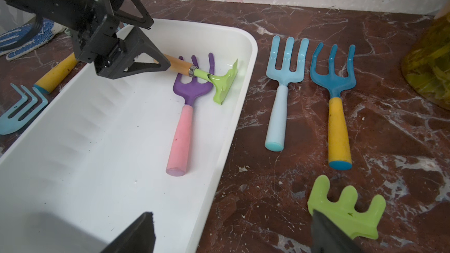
- If this photo were flipped upside down, would the yellow handle @ column 340, row 158 appear above the light-blue hand fork @ column 285, row 76?
= yes
- Working up from the photo's lower edge, would the light-blue hand fork @ column 285, row 76 be met sooner than the yellow handle @ column 340, row 158?
= no
- Turning the image 90 degrees clockwise, in which half would the blue hand fork @ column 337, row 84 land, bottom or top?
= bottom
